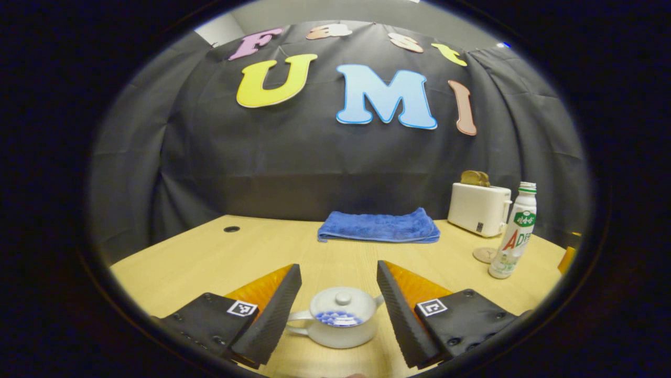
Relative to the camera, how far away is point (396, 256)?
33.2cm

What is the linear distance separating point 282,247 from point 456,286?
15.46 inches

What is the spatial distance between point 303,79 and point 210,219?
77.4 cm

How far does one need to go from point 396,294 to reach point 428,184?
54.1 cm

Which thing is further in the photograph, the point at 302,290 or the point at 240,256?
the point at 240,256

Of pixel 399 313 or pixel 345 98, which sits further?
pixel 345 98

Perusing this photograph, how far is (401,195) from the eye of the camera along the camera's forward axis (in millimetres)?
542

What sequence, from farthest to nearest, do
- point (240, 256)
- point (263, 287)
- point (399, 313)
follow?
1. point (240, 256)
2. point (263, 287)
3. point (399, 313)

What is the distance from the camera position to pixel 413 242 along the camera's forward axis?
1.282 ft

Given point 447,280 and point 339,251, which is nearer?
point 447,280

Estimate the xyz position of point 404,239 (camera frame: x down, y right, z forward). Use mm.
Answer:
(136, 181, 399)

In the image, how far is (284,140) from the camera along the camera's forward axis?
530 mm

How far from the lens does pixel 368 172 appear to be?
1.750ft

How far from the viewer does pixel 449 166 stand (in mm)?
514

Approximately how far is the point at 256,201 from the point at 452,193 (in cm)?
72.8

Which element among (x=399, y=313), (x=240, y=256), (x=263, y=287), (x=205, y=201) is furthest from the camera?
(x=205, y=201)

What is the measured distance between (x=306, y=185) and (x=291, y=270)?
444 mm

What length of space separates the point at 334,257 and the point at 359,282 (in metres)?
0.103

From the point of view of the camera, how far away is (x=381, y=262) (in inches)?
5.45

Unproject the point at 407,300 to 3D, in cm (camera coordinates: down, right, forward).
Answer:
(7.4, 4.4, 7.6)

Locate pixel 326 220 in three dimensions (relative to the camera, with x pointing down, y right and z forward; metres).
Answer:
(0.096, -0.030, 0.525)

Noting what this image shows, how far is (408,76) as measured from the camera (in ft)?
1.532

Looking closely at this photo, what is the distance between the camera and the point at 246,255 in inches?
12.56
